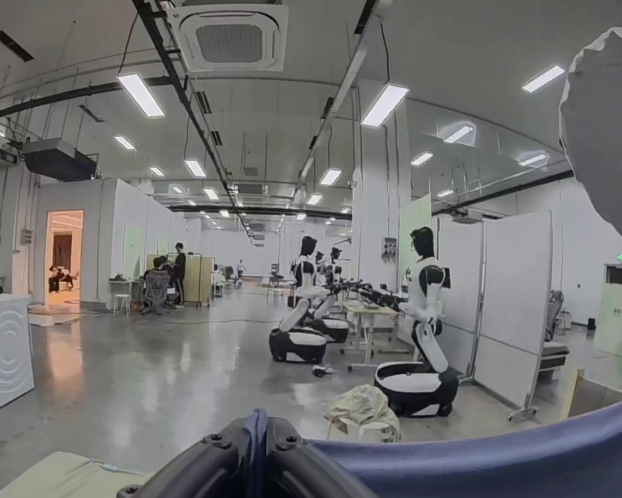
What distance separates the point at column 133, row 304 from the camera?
617.3 cm
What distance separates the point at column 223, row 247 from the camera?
788.9 cm
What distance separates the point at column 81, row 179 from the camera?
587.3 cm
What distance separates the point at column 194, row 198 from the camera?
806.0 cm
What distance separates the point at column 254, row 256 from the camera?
805.4 cm
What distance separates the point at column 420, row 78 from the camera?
571.7 cm
